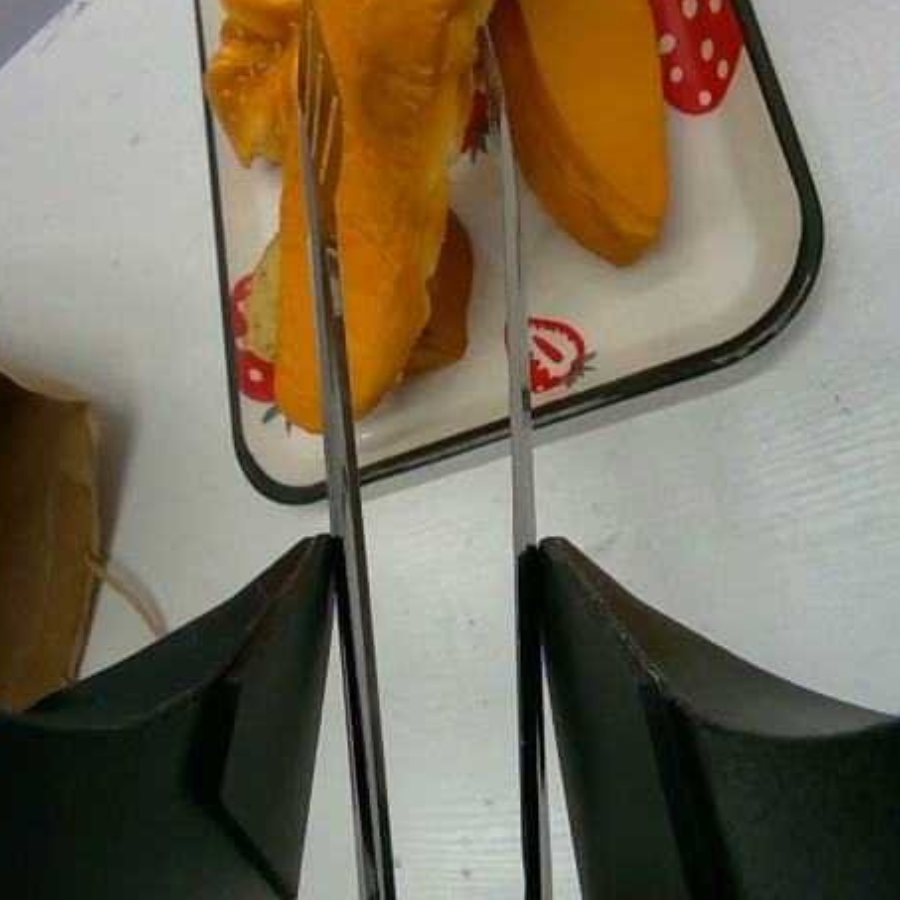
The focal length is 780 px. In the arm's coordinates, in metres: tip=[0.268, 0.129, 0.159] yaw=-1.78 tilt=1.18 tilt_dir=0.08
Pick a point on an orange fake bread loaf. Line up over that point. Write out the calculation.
Orange fake bread loaf: pixel (573, 26)
Spot straight below the gripper: (677, 562)
Offset right in the picture ≈ -0.007 m
Offset up in the picture ≈ 0.178 m
Picture right, in the arm's axes = (cos(yaw), sin(yaw)) = (cos(-1.78), sin(-1.78)) = (-0.208, -0.978)
Picture up, in the arm's axes = (-sin(yaw), cos(yaw)) = (0.978, -0.208)
Move = offset right × picture right + offset up × picture up = -0.007 × (-0.208, -0.978) + 0.178 × (0.978, -0.208) = (0.176, -0.030) m
Target = tip + move = (0.268, 0.129) + (0.176, -0.030) = (0.444, 0.099) m
Length of the move = √(0.176² + (-0.030)²) = 0.179 m
Lined up to begin with (within 0.02 m)? 0.179 ≥ 0.02, so no
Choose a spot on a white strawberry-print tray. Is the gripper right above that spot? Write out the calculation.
White strawberry-print tray: pixel (728, 273)
Spot straight below the gripper: (677, 562)
Offset right in the picture ≈ 0.025 m
Offset up in the picture ≈ 0.098 m
Picture right, in the arm's axes = (cos(yaw), sin(yaw)) = (cos(-1.78), sin(-1.78)) = (-0.208, -0.978)
Picture up, in the arm's axes = (-sin(yaw), cos(yaw)) = (0.978, -0.208)
Move = offset right × picture right + offset up × picture up = 0.025 × (-0.208, -0.978) + 0.098 × (0.978, -0.208) = (0.091, -0.045) m
Target = tip + move = (0.268, 0.129) + (0.091, -0.045) = (0.359, 0.084) m
Length of the move = √(0.091² + (-0.045)²) = 0.102 m
Lined up (within 0.02 m)? 0.102 ≥ 0.02, so no
